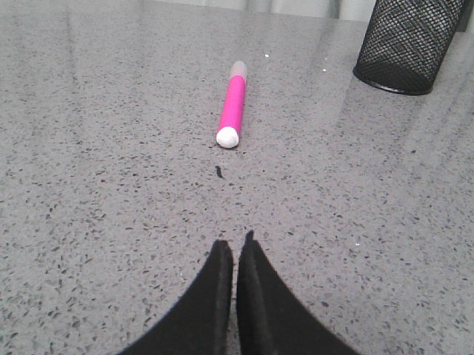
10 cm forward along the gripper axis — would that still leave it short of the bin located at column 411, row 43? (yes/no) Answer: Yes
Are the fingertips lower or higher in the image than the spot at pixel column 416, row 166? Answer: Lower
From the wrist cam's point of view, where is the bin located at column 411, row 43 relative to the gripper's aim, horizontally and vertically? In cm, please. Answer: 16.2 cm to the right / 5.6 cm up
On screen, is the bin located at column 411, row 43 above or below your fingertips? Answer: Above
